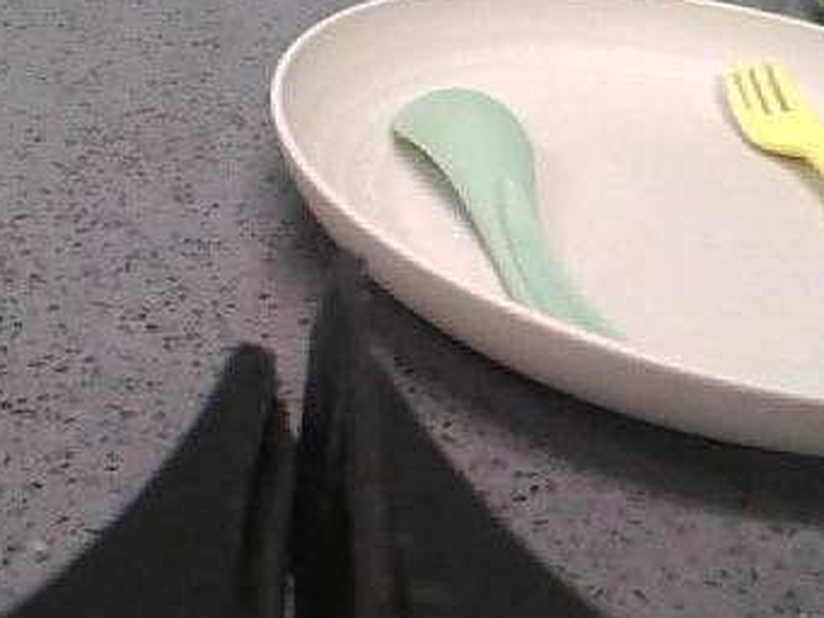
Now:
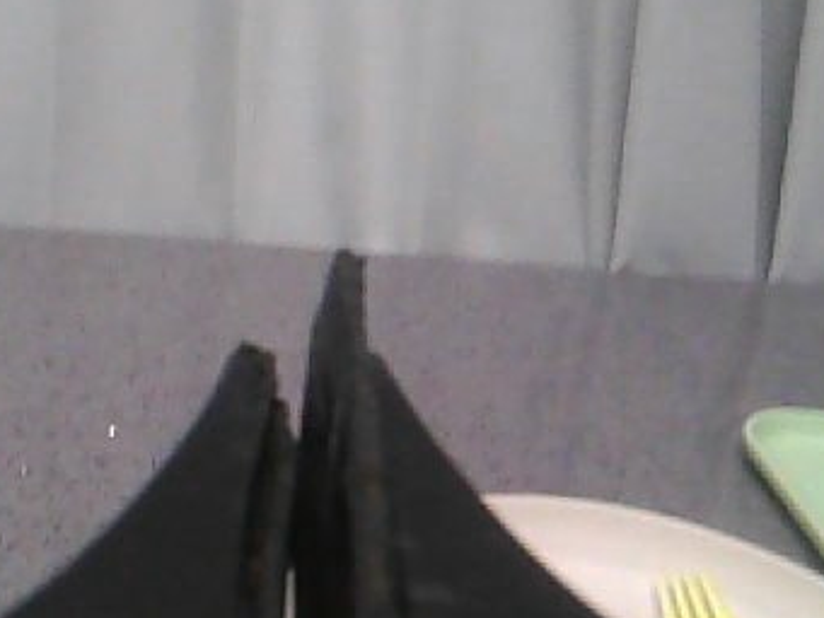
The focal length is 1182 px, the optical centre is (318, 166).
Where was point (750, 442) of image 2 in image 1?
out of view
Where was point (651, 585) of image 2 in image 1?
[715, 74]
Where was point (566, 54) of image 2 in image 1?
out of view
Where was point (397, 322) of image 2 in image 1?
out of view
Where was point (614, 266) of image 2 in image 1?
out of view
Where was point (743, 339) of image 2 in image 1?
out of view
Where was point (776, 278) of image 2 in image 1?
out of view
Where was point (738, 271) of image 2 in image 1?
out of view
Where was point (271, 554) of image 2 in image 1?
on the gripper
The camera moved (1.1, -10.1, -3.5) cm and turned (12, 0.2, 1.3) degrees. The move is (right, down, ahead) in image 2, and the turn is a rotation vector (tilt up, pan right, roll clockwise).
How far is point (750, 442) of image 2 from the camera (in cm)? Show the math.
In image 1: out of view, so can't triangulate
Depth: about 54.5 cm
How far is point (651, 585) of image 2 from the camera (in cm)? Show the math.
In image 1: (715, 74)
Lens distortion: small
With the camera's turn undone = (715, 74) rotated by (-12, -0.2, -1.3) degrees = (713, 314)
Disparity in y = 314 - 585 = -271 px
Pixels from centre = 314 - 166 = 148 px
Depth = (focal length * move down - pixels from centre * move ahead) / disparity = (1182 * (-10.1) - 148 * (-3.5)) / (-271) = (-11938.2 - (-518)) / (-271) = -11420.2 / (-271) = 42.1 cm
